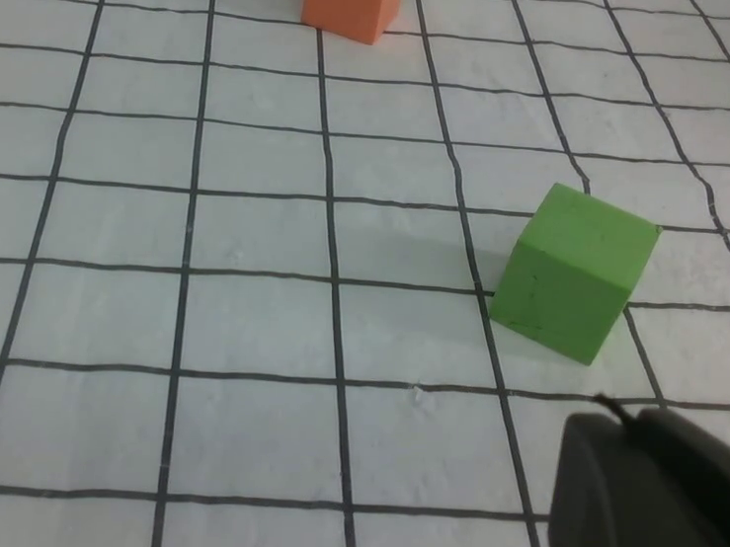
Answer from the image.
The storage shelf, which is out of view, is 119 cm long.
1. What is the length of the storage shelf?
119 cm
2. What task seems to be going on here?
A gripper seems to be approaching a block, probably to pick it up or move it.
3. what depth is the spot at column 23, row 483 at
approximately 224 mm
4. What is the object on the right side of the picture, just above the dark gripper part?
It is a green cube-shaped block.
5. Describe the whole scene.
A white surface marked with a grid of black lines fills the view. A green block sits on the right, and an orange block is partly cut off at the top edge. A dark, blurry part of what is likely the gripper shows in the bottom right corner.
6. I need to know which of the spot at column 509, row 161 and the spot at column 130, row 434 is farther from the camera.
the spot at column 509, row 161
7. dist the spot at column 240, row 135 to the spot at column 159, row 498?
approximately 162 mm
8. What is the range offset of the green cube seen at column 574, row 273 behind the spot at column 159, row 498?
approximately 39 mm
